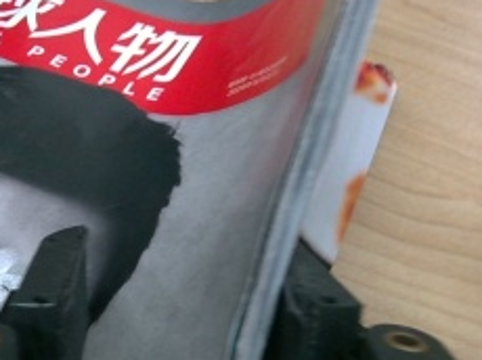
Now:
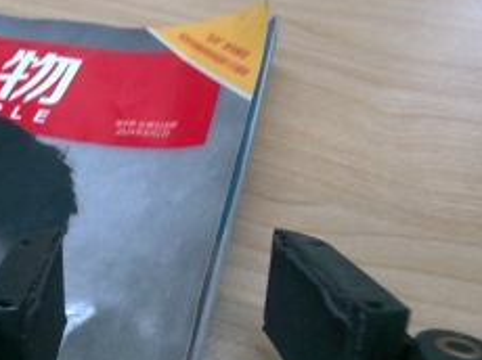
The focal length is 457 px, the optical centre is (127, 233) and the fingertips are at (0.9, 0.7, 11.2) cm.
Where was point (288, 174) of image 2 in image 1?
[420, 165]
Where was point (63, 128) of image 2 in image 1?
[175, 105]
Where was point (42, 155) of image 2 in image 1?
[153, 133]
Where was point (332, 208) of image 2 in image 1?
[468, 204]
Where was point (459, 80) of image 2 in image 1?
out of view
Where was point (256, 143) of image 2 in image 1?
[386, 130]
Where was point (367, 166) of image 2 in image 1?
out of view
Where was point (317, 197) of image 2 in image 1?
[452, 192]
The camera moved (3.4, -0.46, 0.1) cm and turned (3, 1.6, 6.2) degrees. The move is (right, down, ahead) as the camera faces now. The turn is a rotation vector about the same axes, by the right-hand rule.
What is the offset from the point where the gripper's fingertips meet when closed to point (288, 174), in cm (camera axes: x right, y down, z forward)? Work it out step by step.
Match in image 1: (420, 165)
Lens distortion: small
Without the rotation = (420, 165) rotated by (-3, -1.6, -6.2) degrees = (393, 160)
Parallax in x = 393 - 288 = 105 px
Pixels from centre = 393 - 127 = 266 px
Depth = (focal length * move right - pixels from centre * move ahead) / parallax = (457 * 3.4 - 266 * 0.1) / 105 = (1553.8 - 26.6) / 105 = 1527.2 / 105 = 14.5 cm
Right of the camera = (x - centre x) * depth / focal length = (288 - 127) * 14.5 / 457 = 5.1 cm
Down from the camera = (y - centre y) * depth / focal length = (174 - 233) * 14.5 / 457 = -1.9 cm
Offset = (right, down, depth) - fingertips = (5.1, -1.9, 14.5) - (0.9, 0.7, 11.2) = (4.2, -2.6, 3.3) cm
Between the fingers? no
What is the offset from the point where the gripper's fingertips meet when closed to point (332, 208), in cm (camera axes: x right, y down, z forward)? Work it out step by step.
Match in image 1: (468, 204)
Lens distortion: small
Without the rotation = (468, 204) rotated by (-3, -1.6, -6.2) degrees = (444, 193)
Parallax in x = 444 - 332 = 112 px
Pixels from centre = 444 - 127 = 317 px
Depth = (focal length * move right - pixels from centre * move ahead) / parallax = (457 * 3.4 - 317 * 0.1) / 112 = (1553.8 - 31.7) / 112 = 1522.1 / 112 = 13.6 cm
Right of the camera = (x - centre x) * depth / focal length = (332 - 127) * 13.6 / 457 = 6.1 cm
Down from the camera = (y - centre y) * depth / focal length = (208 - 233) * 13.6 / 457 = -0.7 cm
Offset = (right, down, depth) - fingertips = (6.1, -0.7, 13.6) - (0.9, 0.7, 11.2) = (5.2, -1.4, 2.4) cm
Between the fingers? no
